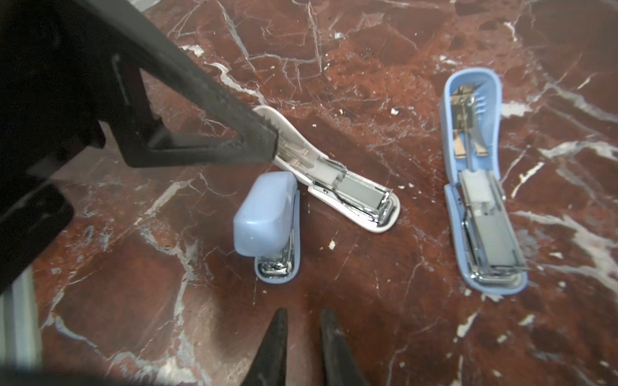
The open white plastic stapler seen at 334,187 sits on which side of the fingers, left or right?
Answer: Pretty sure it's right.
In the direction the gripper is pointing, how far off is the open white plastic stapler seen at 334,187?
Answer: The open white plastic stapler seen at 334,187 is 0.063 meters ahead.
